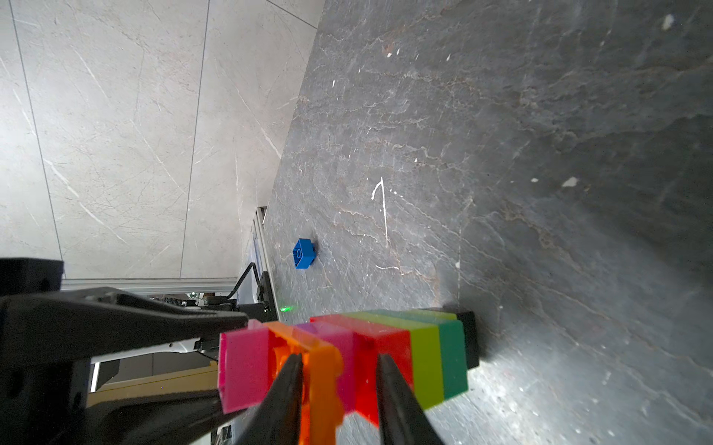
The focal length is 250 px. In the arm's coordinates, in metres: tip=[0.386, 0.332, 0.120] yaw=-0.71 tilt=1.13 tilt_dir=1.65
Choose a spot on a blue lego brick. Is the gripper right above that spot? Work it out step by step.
Blue lego brick: pixel (303, 252)
Where the gripper would land: (346, 365)
Gap right in the image ≈ -0.251 m
Gap up in the image ≈ 0.069 m
Image right, in the arm's axes = (cos(yaw), sin(yaw)) = (cos(-0.71), sin(-0.71)) = (0.758, -0.652)
Image up, in the arm's axes = (-sin(yaw), cos(yaw)) = (0.652, 0.758)
Move = gap right * image right + gap up * image up = -0.251 * (0.758, -0.652) + 0.069 * (0.652, 0.758) = (-0.145, 0.216) m
Goal = tip + move = (0.386, 0.332) + (-0.145, 0.216) = (0.241, 0.548) m
Distance to move = sqrt((-0.145)^2 + 0.216^2) = 0.260 m
Lined up (within 0.02 m)? 0.260 >= 0.02, so no
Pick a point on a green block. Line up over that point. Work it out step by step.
Green block: pixel (424, 332)
Where the gripper would land: (346, 365)
Gap right in the image ≈ -0.004 m
Gap up in the image ≈ 0.006 m
Image right, in the arm's axes = (cos(yaw), sin(yaw)) = (cos(-0.71), sin(-0.71)) = (0.758, -0.652)
Image up, in the arm's axes = (-sin(yaw), cos(yaw)) = (0.652, 0.758)
Move = gap right * image right + gap up * image up = -0.004 * (0.758, -0.652) + 0.006 * (0.652, 0.758) = (0.001, 0.007) m
Goal = tip + move = (0.386, 0.332) + (0.001, 0.007) = (0.387, 0.339) m
Distance to move = sqrt(0.001^2 + 0.007^2) = 0.007 m
Already lined up (within 0.02 m)? 0.007 < 0.02, so yes
